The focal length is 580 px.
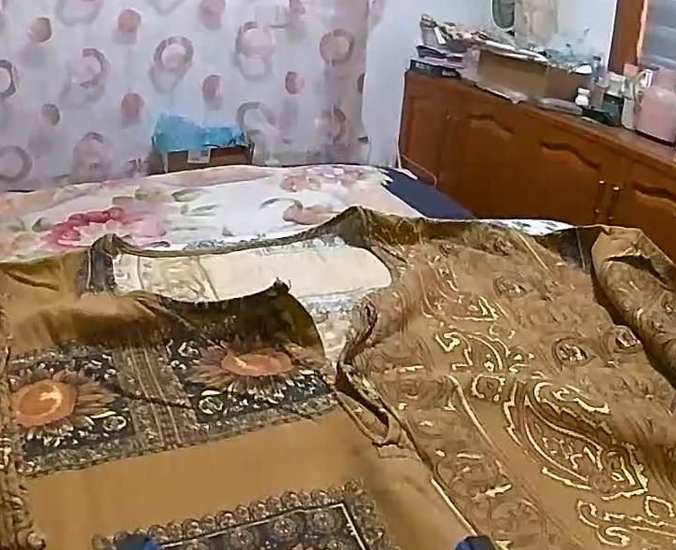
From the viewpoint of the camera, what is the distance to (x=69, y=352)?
10.65 inches

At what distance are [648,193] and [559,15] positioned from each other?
106.8cm

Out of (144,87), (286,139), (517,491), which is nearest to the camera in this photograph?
(517,491)

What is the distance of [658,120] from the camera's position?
5.249 feet

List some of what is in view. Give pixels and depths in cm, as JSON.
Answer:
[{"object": "sheer curtain", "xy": [74, 12], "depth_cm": 172.7}, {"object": "brown shirt", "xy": [279, 432], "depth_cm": 23.2}, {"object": "cluttered wooden cabinet", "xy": [577, 152], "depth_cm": 161.5}]

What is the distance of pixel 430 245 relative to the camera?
43.7 centimetres

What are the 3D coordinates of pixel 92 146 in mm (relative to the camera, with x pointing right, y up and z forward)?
(-882, 509, 1955)

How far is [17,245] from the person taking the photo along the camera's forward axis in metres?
1.068

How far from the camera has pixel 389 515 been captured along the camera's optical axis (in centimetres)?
19.3

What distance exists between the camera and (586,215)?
160.0 cm

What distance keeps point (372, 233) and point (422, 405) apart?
0.188 metres

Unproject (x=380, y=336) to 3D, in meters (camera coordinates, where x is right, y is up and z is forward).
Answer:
(0.023, -0.032, 0.303)

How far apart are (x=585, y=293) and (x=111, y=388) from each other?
1.008 ft

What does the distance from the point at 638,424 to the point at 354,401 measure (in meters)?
0.137

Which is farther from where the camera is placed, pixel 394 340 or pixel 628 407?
pixel 394 340

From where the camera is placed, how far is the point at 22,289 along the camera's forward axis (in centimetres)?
30.9

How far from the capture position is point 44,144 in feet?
6.122

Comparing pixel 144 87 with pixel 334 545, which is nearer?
pixel 334 545
